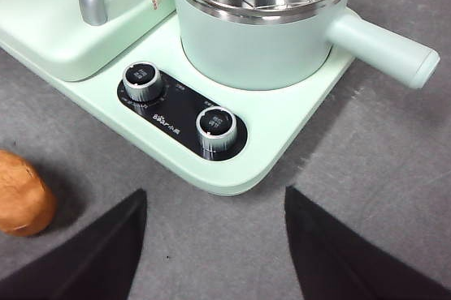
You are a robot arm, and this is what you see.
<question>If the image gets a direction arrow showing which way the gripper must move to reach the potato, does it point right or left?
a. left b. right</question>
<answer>a</answer>
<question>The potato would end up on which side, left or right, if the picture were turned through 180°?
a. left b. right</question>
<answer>b</answer>
